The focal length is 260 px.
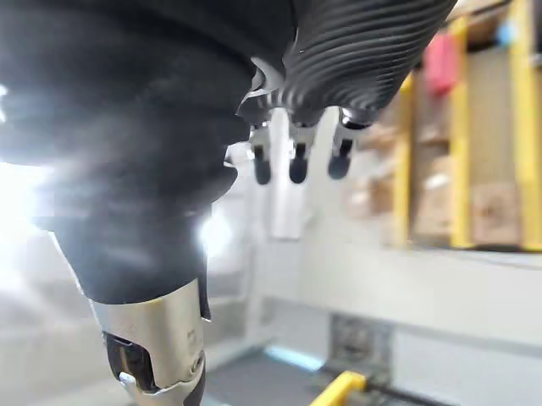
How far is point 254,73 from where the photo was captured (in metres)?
0.062

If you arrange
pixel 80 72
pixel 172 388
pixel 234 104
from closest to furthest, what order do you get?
pixel 80 72
pixel 234 104
pixel 172 388

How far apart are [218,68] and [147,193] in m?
0.035

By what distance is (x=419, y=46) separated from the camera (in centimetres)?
6.7

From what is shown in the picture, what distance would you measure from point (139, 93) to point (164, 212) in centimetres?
3.1

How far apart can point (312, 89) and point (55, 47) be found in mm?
61

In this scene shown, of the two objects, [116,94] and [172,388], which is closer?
[116,94]

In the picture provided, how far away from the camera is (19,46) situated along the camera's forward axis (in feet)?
0.122

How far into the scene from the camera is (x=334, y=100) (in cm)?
8.1

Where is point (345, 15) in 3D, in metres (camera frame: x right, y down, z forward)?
(0.016, -0.039, 0.051)

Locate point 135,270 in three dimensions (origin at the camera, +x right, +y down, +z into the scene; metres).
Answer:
(-0.041, 0.018, 0.080)

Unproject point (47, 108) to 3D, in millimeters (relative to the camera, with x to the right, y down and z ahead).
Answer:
(-43, -20, 50)

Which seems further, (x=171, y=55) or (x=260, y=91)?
(x=260, y=91)

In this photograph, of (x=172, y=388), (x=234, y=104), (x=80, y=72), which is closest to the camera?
(x=80, y=72)

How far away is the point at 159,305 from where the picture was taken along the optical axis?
89 mm

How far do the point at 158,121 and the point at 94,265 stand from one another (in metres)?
0.047

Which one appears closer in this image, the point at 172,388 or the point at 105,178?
the point at 105,178

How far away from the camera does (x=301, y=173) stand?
17.4 cm

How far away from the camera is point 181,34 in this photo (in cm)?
4.6

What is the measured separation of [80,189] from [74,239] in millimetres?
16

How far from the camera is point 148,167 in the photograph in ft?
0.210

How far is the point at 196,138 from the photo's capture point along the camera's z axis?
0.213 feet

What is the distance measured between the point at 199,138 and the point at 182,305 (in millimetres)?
63
